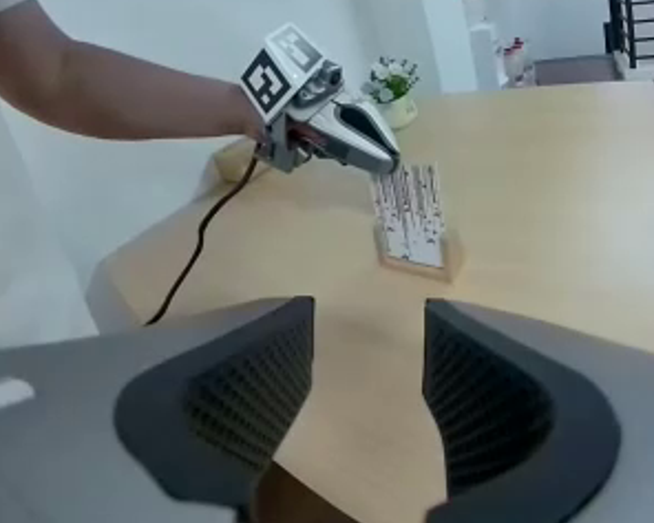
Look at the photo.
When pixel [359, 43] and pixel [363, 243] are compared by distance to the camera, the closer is pixel [363, 243].
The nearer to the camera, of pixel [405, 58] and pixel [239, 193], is pixel [239, 193].
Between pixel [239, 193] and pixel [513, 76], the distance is 261.9 centimetres.
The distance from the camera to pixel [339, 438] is 29.8 centimetres.
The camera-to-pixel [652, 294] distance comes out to 26.0 centimetres.
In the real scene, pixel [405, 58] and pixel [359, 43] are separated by 22.1 centimetres, point to point.
